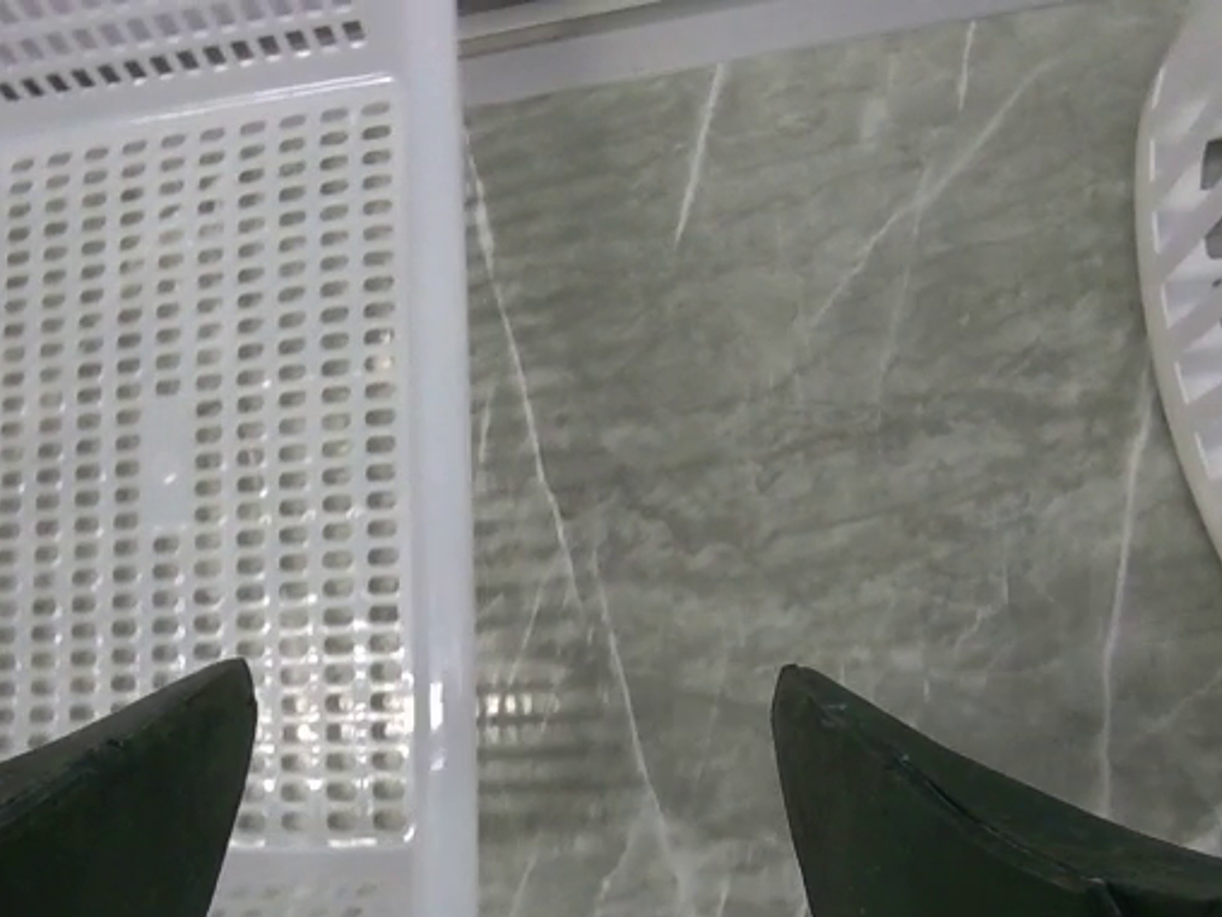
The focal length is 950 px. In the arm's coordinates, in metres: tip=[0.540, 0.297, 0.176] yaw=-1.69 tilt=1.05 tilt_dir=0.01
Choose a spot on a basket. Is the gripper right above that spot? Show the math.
Basket: at (109, 265)
Where the gripper would land: (632, 707)
Error right in the image ~ -0.194 m
Error up in the image ~ 0.163 m
Image right, in the arm's axes = (cos(yaw), sin(yaw)) = (cos(-1.69), sin(-1.69)) = (-0.119, -0.993)
Image up, in the arm's axes = (-sin(yaw), cos(yaw)) = (0.993, -0.119)
Move = error right * image right + error up * image up = -0.194 * (-0.119, -0.993) + 0.163 * (0.993, -0.119) = (0.185, 0.173) m
New position = tip + move = (0.540, 0.297) + (0.185, 0.173) = (0.725, 0.470) m
Length of the move = sqrt(0.185**2 + 0.173**2) = 0.253 m
Lined up (within 0.02 m)? 0.253 >= 0.02, so no
